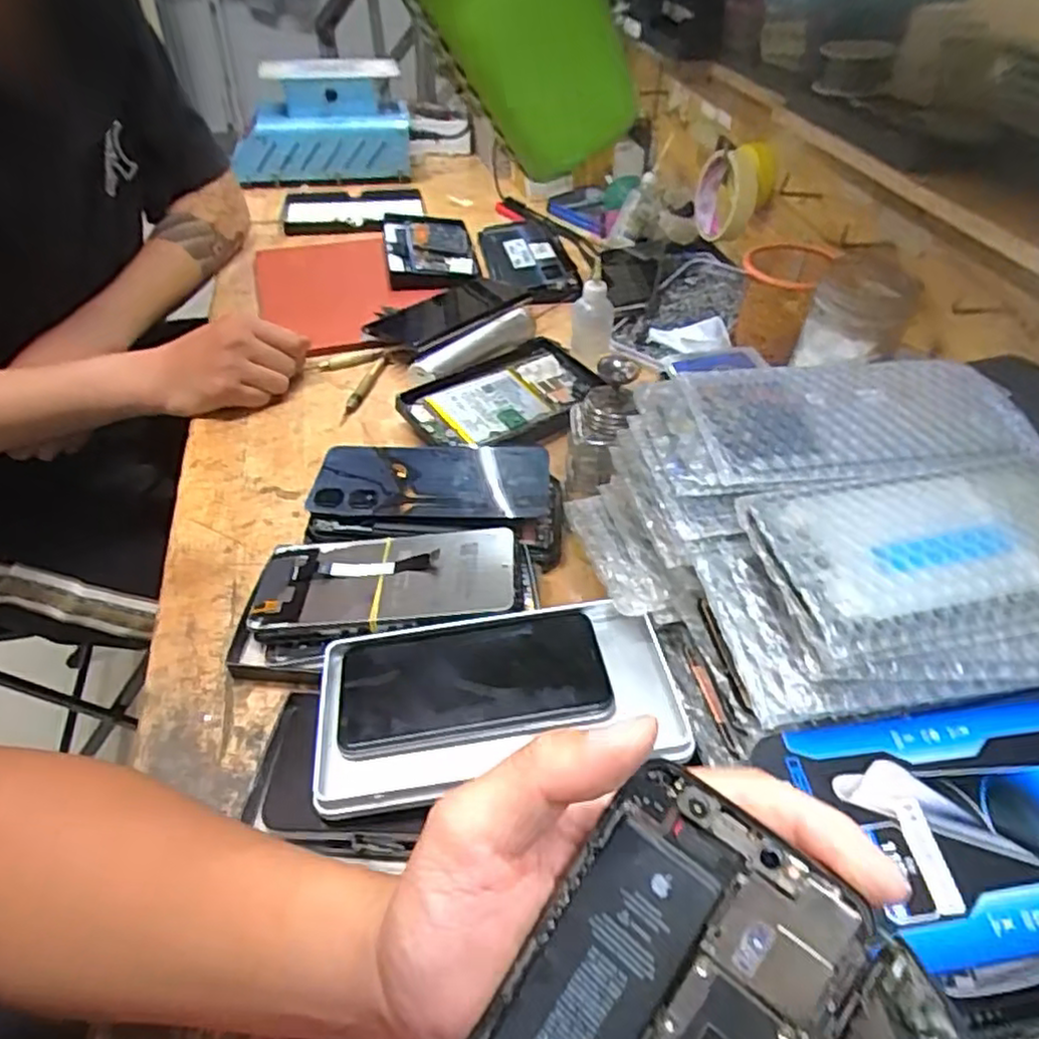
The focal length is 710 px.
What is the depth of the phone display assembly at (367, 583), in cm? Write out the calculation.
Edge pixels: (251, 599), (521, 574)
Physical size parallel to the image plane ≈ 16.9 cm
Size in the image = √((521 − 251)² + (599 − 574)²) = 271 px
Depth = focal length × physical size / size in the image = 710 × 16.9 / 271 = 44.3 cm
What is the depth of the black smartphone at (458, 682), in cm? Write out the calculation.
Edge pixels: (337, 705), (603, 659)
Physical size parallel to the image plane ≈ 14.4 cm
Size in the image = √((603 − 337)² + (705 − 659)²) = 270 px
Depth = focal length × physical size / size in the image = 710 × 14.4 / 270 = 37.9 cm
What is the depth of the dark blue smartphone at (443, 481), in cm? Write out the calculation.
Edge pixels: (310, 488), (550, 488)
Physical size parallel to the image plane ≈ 17.0 cm
Size in the image = 550 − 310 = 240 px
Depth = focal length × physical size / size in the image = 710 × 17.0 / 240 = 50.3 cm
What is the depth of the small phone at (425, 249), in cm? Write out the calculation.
Edge pixels: (384, 253), (475, 253)
Physical size parallel to the image plane ≈ 10.7 cm
Size in the image = 475 − 384 = 91 px
Depth = focal length × physical size / size in the image = 710 × 10.7 / 91 = 83.5 cm
